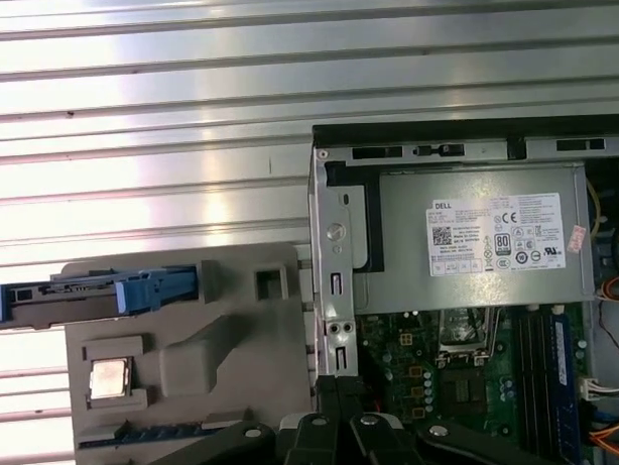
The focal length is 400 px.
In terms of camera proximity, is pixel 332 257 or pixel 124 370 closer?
pixel 332 257

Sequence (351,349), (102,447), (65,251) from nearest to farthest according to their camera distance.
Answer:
(351,349)
(102,447)
(65,251)

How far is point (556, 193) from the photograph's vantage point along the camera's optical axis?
0.734ft

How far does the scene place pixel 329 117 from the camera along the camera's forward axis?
388 millimetres

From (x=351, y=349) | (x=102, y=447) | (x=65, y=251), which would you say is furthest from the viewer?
(x=65, y=251)

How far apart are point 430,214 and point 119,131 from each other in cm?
31.1

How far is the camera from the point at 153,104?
0.39 m

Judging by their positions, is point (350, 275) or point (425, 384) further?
point (425, 384)

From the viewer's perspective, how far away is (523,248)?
8.73 inches

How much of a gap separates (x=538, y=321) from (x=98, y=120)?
0.45m

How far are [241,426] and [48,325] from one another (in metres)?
0.17

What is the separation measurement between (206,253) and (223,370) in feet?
0.36

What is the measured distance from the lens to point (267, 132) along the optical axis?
0.39 metres

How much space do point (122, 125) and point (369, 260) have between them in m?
0.30

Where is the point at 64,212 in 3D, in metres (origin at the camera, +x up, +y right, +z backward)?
(0.019, -0.233, -0.379)

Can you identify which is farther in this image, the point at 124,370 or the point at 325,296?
the point at 124,370

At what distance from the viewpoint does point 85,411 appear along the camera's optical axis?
14.02 inches

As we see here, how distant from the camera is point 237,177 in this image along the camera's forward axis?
38.3 cm

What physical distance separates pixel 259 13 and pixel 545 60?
28.7 centimetres

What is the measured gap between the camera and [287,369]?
0.37m

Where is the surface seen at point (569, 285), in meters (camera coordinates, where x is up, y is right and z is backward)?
(-0.030, 0.146, -0.221)

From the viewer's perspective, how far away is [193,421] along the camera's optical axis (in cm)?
35.9

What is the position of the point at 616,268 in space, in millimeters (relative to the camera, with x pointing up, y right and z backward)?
(-29, 247, -316)
